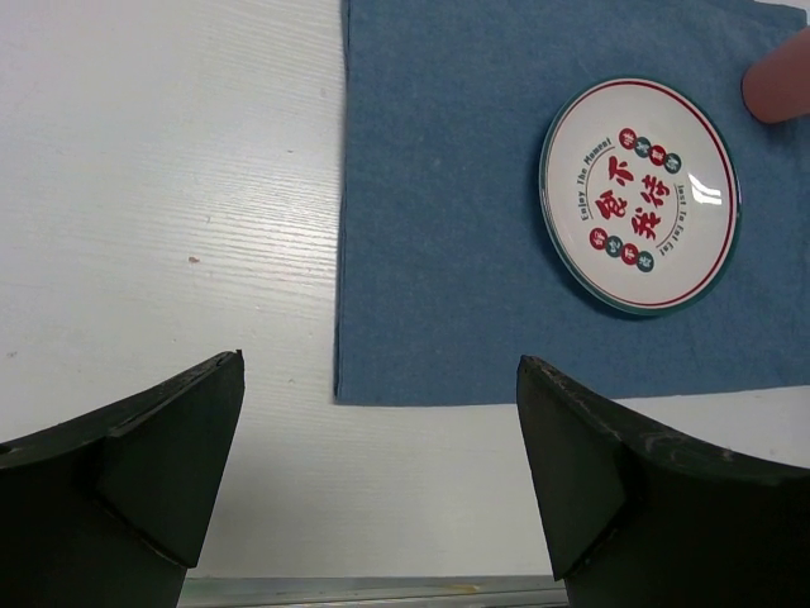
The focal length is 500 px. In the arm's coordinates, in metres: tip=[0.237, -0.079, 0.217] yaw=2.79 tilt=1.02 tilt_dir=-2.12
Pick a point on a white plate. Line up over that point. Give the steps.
White plate: at (639, 190)
Where the gripper would land: (300, 362)
Offset right in the image ≈ 0.282 m
Offset up in the image ≈ 0.146 m
Image right, in the arm's axes = (cos(yaw), sin(yaw)) = (cos(2.79), sin(2.79)) = (-0.939, 0.344)
Image up, in the arm's axes = (-sin(yaw), cos(yaw)) = (-0.344, -0.939)
Move = offset right × image right + offset up × image up = 0.282 × (-0.939, 0.344) + 0.146 × (-0.344, -0.939) = (-0.315, -0.040) m
New position = tip + move = (0.237, -0.079) + (-0.315, -0.040) = (-0.078, -0.119) m
Distance to move = √((-0.315)² + (-0.040)²) = 0.318 m
Lined up already (within 0.02 m)? 0.318 ≥ 0.02, so no
